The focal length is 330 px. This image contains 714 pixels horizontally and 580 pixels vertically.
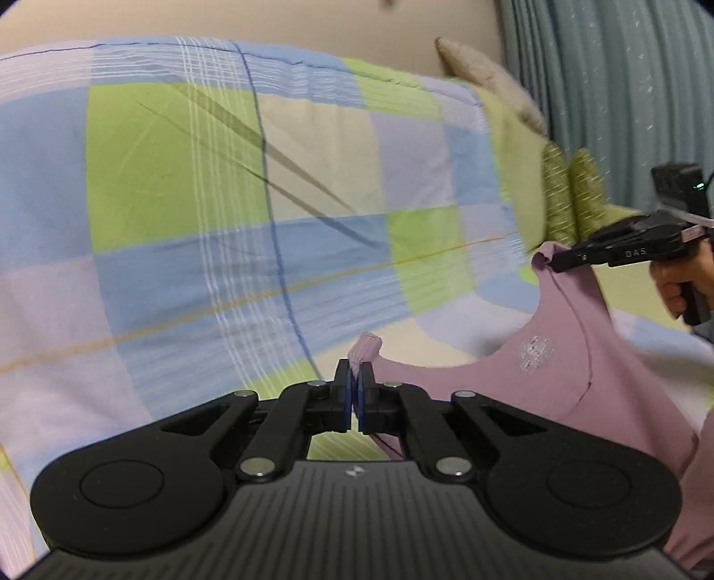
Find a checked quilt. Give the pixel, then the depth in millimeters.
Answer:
(267, 200), 310 millimeters

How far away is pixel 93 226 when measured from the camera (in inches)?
7.96

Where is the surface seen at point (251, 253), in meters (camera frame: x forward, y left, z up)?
(0.303, 0.100, 0.037)

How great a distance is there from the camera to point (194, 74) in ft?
0.815

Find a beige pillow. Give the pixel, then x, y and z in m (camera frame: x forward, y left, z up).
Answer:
[486, 76], at (0.886, -0.432, 0.723)

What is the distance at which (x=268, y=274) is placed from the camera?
1.037 ft

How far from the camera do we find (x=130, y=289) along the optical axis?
224 millimetres

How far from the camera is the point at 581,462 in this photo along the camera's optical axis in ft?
0.172

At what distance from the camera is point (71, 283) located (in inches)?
7.49

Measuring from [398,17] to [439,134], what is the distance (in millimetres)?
699

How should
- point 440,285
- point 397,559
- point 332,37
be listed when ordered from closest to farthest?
point 397,559, point 440,285, point 332,37

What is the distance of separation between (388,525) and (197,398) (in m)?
0.254

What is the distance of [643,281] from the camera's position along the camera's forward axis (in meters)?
0.701

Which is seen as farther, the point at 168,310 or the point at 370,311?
the point at 370,311

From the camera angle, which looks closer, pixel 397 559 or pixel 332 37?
pixel 397 559

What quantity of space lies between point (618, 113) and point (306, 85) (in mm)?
1553

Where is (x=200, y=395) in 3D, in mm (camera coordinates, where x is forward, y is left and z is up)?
(254, 134, -88)

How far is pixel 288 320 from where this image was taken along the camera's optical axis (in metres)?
0.330

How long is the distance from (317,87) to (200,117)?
0.159m

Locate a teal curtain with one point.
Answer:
(615, 80)
